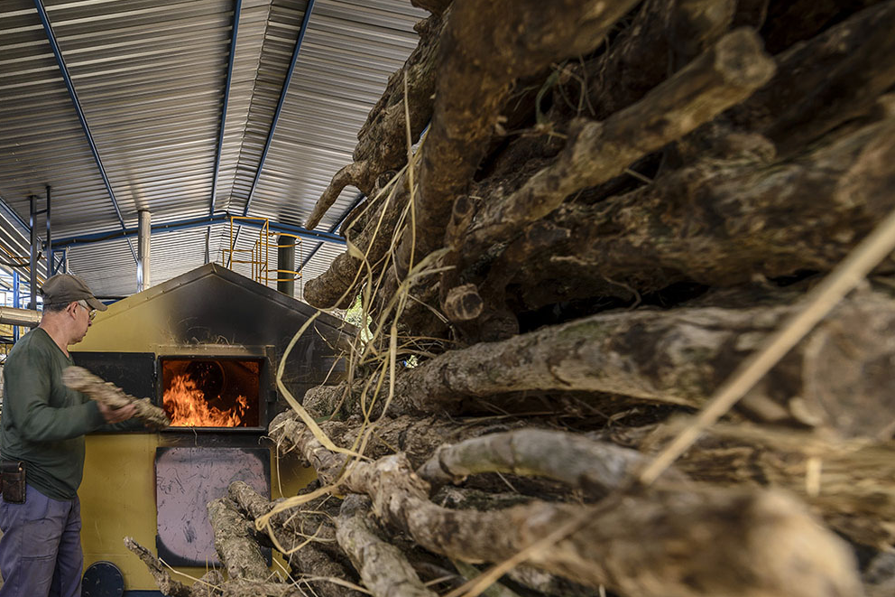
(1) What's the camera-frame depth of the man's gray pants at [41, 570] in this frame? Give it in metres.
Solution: 2.491 metres
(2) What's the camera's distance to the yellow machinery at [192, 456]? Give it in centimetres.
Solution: 320.2 centimetres
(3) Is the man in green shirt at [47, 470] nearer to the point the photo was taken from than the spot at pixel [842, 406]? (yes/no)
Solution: no
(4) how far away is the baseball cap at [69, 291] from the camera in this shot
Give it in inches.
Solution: 107.5 inches
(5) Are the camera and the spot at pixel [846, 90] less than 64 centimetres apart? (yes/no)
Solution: no
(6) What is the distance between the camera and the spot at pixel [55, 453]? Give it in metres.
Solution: 2.577 metres
